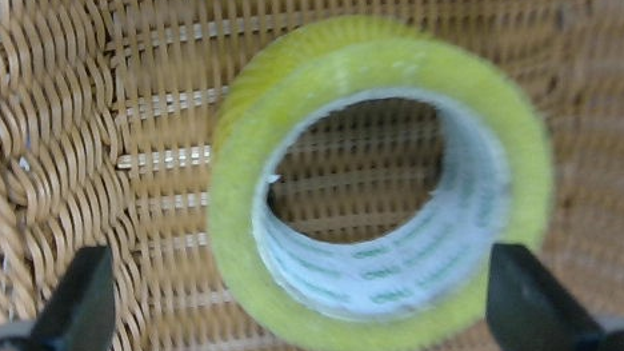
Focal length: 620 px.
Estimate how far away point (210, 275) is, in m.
0.26
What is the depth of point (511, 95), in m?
0.19
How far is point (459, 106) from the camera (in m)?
0.19
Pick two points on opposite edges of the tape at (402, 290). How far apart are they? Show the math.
True size ~ 10.7 cm
Edges: (212, 175), (550, 201)
Size in pixels = sqrt((550 - 212)**2 + (201 - 175)**2) = 339 px
